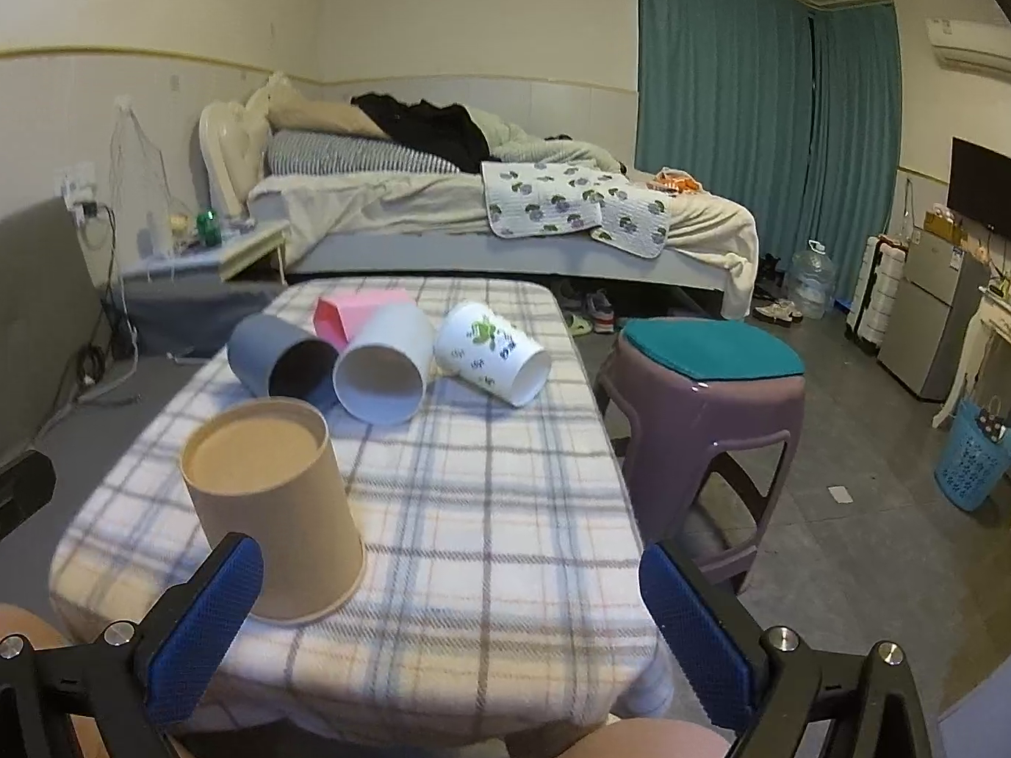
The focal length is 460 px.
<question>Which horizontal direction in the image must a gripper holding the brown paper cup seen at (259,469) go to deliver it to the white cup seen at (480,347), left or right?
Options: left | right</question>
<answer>right</answer>
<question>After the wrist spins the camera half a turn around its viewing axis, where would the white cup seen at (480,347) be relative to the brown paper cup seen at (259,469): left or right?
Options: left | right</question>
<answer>left</answer>
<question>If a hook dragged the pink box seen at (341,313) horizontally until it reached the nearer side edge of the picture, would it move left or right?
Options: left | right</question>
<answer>left</answer>
